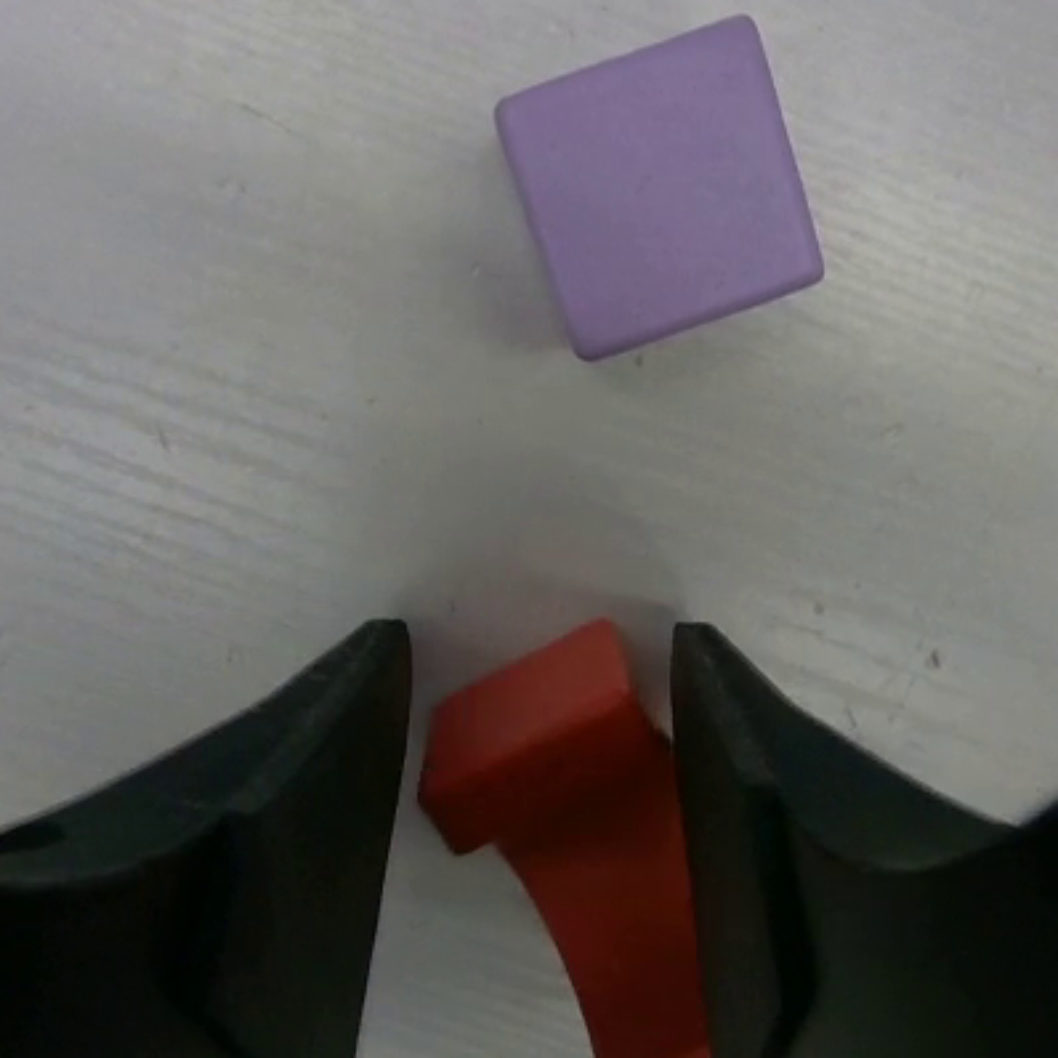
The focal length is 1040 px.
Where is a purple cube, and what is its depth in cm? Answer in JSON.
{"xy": [655, 168], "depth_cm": 11.0}
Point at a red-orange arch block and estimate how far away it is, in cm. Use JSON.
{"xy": [548, 766], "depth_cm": 13.0}
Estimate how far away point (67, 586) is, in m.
0.145
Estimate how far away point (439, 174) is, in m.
0.137
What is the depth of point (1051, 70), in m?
0.139
